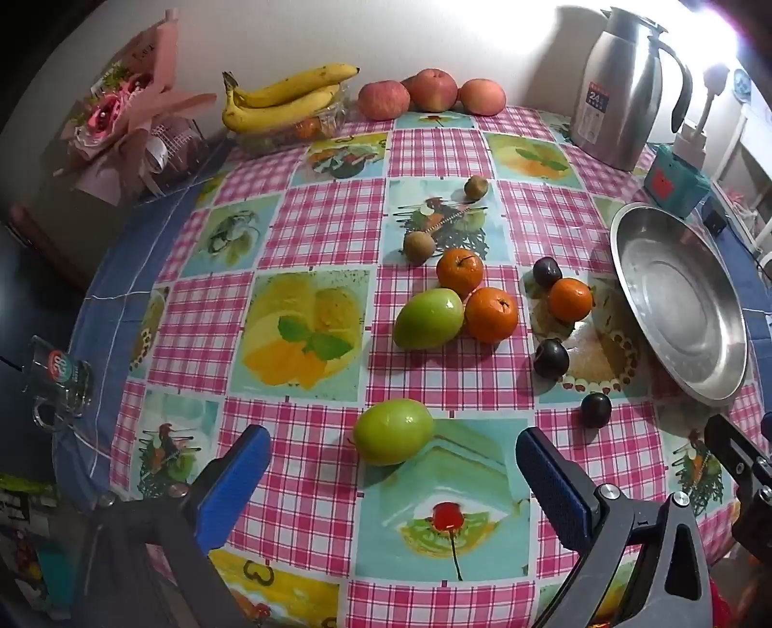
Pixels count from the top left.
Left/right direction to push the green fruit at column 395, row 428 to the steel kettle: right.
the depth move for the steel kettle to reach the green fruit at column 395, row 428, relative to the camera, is closer
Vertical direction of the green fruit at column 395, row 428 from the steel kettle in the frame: down
